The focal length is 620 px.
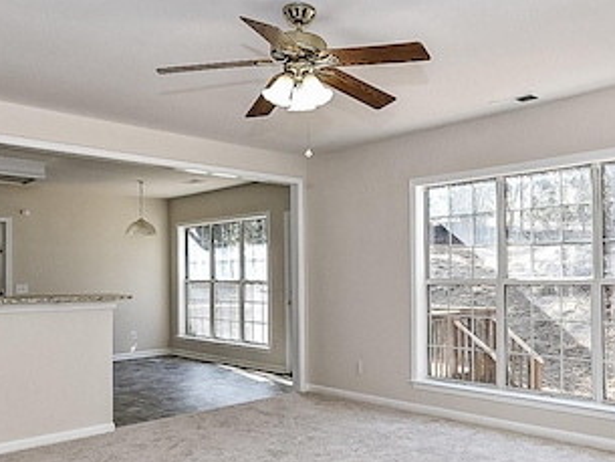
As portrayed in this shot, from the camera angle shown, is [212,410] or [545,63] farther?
[212,410]

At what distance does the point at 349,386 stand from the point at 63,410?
2.53 meters

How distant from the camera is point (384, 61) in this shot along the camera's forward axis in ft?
8.61

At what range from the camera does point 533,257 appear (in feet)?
15.1

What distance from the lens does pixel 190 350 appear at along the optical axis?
939cm

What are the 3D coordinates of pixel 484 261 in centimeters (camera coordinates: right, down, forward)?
(147, 26, 496)

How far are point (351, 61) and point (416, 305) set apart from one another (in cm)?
309

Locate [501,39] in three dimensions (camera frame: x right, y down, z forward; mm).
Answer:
(1034, -1000, 3285)

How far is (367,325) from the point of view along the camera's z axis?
18.8 feet

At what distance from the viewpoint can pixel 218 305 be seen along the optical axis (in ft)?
29.7

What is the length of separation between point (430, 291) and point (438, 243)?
433mm

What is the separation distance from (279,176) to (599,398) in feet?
12.0

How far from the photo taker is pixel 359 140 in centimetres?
569

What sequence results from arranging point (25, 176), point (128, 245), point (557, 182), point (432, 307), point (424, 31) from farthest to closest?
point (128, 245) → point (25, 176) → point (432, 307) → point (557, 182) → point (424, 31)

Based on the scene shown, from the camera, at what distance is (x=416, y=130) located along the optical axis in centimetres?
533

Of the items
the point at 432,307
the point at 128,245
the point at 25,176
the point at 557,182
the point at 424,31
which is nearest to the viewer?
the point at 424,31

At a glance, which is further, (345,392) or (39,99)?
(345,392)

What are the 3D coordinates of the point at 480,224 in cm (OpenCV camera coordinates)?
(145, -4, 502)

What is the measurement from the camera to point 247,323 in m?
8.50

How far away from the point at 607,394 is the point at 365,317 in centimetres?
231

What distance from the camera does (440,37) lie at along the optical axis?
10.8 feet

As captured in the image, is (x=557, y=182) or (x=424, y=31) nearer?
(x=424, y=31)

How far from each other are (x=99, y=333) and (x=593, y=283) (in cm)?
385
